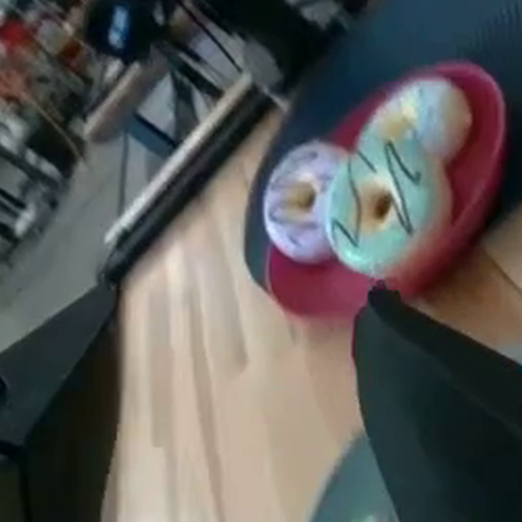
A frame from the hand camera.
**Which side of the image has the small green donut at pixel (389,197) in it, right or left?
A. left
B. right**
B.

**Suppose the small green donut at pixel (389,197) gets packed so it sits right over the pale lilac-iced donut at pixel (305,168). In the photo, does the small green donut at pixel (389,197) move left or right?
A. left
B. right**
A.

